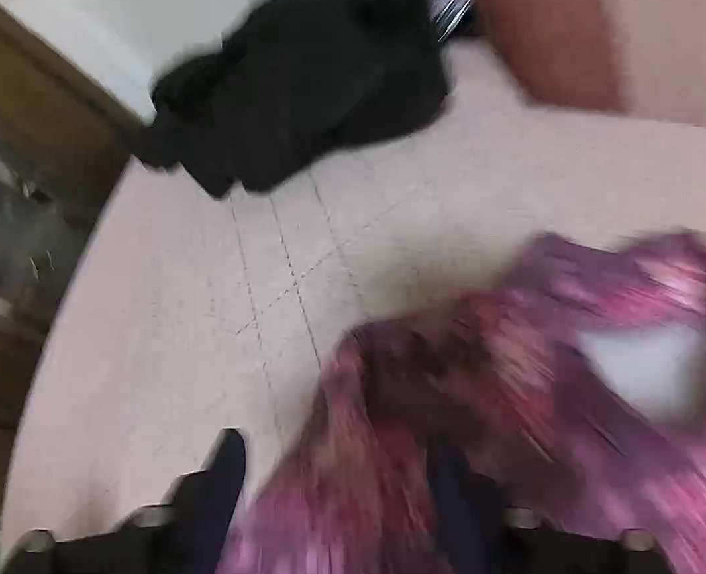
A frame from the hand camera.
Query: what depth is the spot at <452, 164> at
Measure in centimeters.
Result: 23.7cm
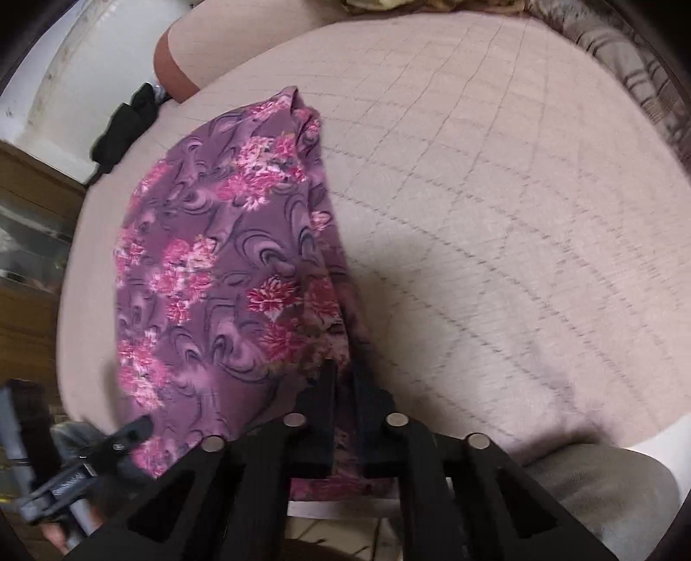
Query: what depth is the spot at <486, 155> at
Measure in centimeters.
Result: 15.3cm
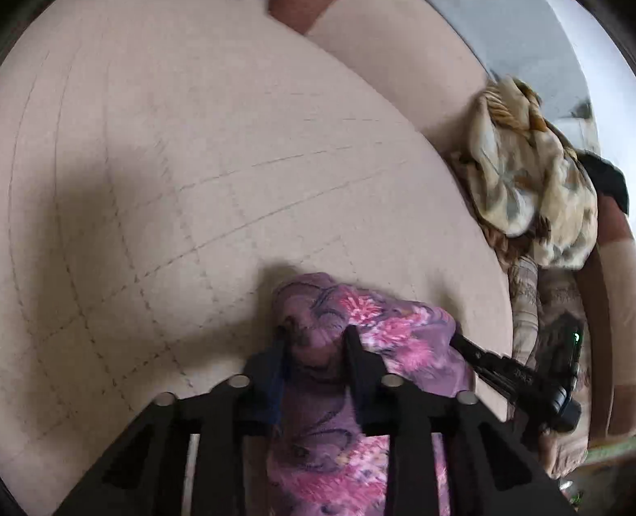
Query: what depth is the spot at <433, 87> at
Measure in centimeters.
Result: 34.3cm
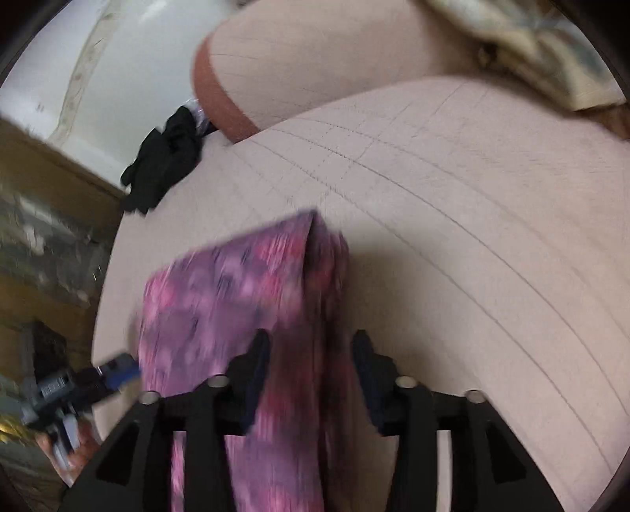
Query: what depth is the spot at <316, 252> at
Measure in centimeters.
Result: 15.5cm
